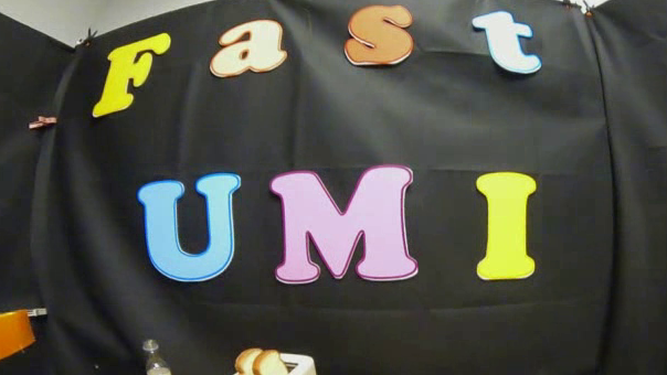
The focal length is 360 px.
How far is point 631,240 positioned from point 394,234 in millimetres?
711

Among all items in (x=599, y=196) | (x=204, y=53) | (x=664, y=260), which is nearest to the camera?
(x=664, y=260)

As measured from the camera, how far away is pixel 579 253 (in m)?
0.81

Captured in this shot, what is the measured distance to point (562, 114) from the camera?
913 mm

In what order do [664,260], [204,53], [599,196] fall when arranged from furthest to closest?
[204,53]
[599,196]
[664,260]

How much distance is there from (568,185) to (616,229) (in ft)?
0.79

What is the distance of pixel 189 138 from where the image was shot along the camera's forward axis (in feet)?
3.08

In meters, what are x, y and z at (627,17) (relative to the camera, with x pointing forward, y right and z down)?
(0.865, 1.080, -0.854)

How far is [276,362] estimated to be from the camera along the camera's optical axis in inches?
23.15

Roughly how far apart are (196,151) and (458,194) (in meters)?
0.72

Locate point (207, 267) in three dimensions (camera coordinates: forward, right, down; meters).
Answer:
(0.864, -0.340, 0.223)

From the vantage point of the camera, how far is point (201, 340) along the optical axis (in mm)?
830

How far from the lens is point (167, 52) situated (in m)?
1.02

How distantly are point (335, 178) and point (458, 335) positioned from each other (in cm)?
56.2

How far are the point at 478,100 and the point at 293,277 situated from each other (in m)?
0.74

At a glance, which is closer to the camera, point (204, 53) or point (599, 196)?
point (599, 196)

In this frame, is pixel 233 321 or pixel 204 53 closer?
pixel 233 321

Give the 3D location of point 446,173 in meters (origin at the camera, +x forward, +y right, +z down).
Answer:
(0.881, 0.291, -0.045)

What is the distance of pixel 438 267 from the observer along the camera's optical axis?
831 millimetres

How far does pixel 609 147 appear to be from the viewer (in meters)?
0.89

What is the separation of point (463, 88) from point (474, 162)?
0.25 m

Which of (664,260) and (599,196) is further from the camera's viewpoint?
(599,196)

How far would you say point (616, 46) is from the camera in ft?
3.07
